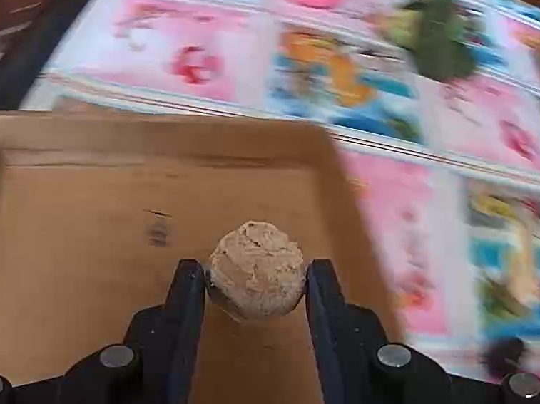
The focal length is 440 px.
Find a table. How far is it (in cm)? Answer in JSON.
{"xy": [187, 48], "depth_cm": 34.5}
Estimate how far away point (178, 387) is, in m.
0.08
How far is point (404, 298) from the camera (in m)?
0.23
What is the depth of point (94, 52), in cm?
32.0
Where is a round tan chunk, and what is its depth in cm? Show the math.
Pixel: (258, 278)
Endpoints: (229, 315), (286, 233)
Apparent size = sqrt((286 - 229)^2 + (315 - 233)^2) = 100 px
True size: about 2.8 cm
Distance from the camera = focal length * true size / apparent size = 440 * 2.8 / 100 = 12.3 cm
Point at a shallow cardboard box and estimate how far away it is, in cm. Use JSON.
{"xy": [87, 205], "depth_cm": 23.1}
